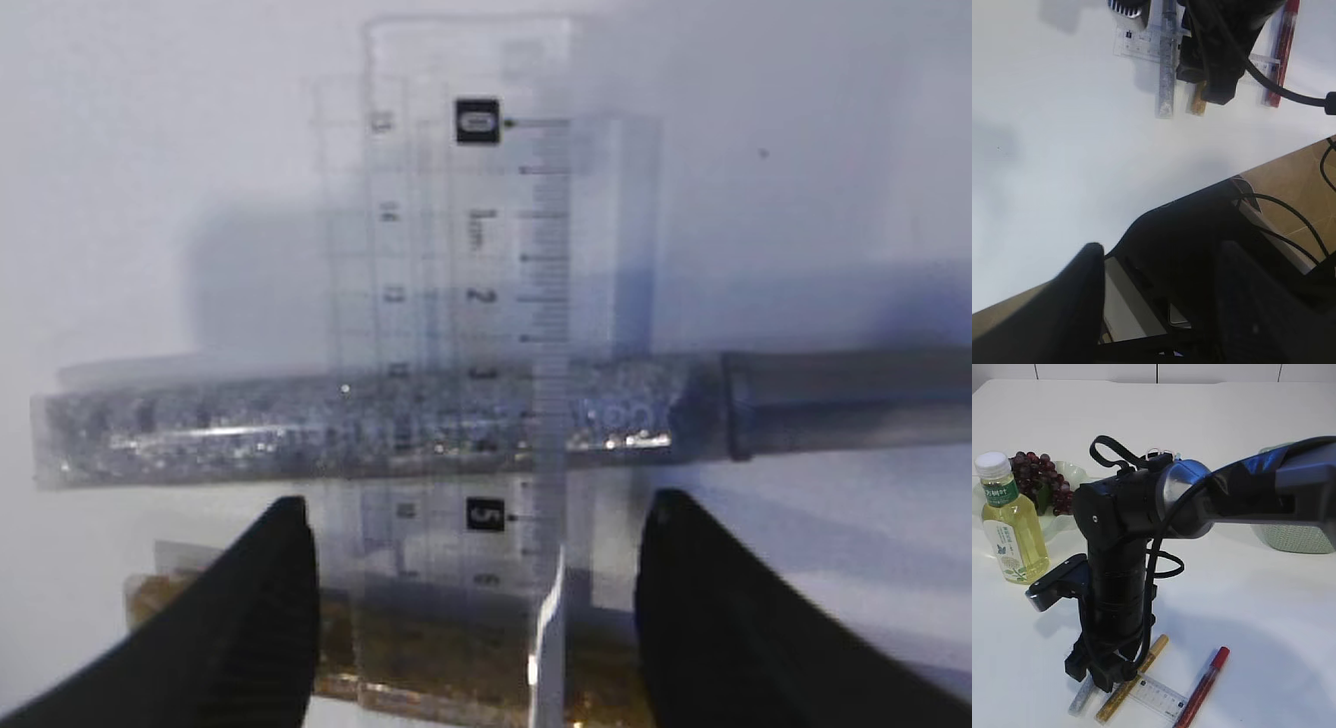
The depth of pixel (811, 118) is 4 inches.
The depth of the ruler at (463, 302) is 4 inches.
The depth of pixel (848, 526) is 5 inches.
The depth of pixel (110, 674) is 3 inches.
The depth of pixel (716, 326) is 4 inches.
